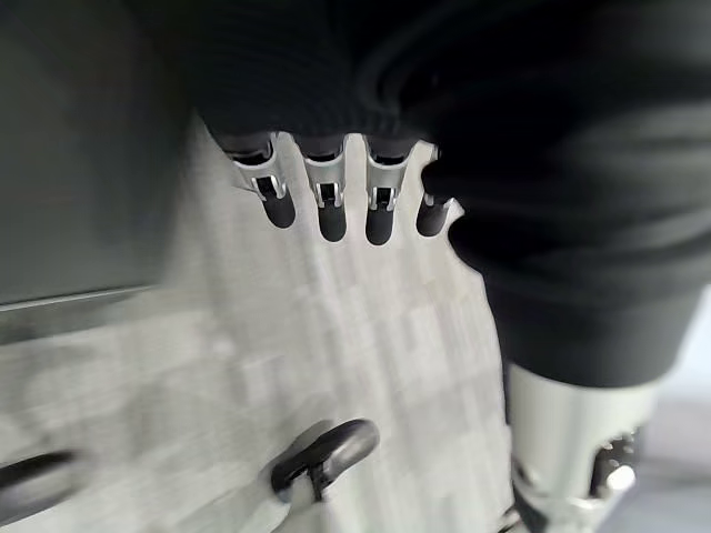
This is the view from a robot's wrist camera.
Query: depth from camera for the spot at pixel (350, 273)
Result: It's roughly 0.722 m from the lens.
Query: Work out which of the spot at pixel (592, 347) and the spot at pixel (269, 394) is closer to the camera.
Result: Should be the spot at pixel (592, 347).
Query: Give the depth of the spot at pixel (430, 409) relative to the camera.
Result: That's 0.784 m.
Query: Camera-to-spot at pixel (64, 152) range?
Result: The spot at pixel (64, 152) sits about 0.159 m away.
Query: Estimate the real-world distance between the spot at pixel (79, 375) and the spot at pixel (297, 83).
Result: That's roughly 0.559 m.
Query: What is the depth value of the spot at pixel (79, 375)?
Result: Estimated at 0.455 m.
Query: Report the point-to-point distance between the spot at pixel (430, 409) and the spot at pixel (350, 273).
Result: Just about 0.359 m.
Query: Guess how far the spot at pixel (297, 83) is from the lens.
Result: 0.055 m from the camera.
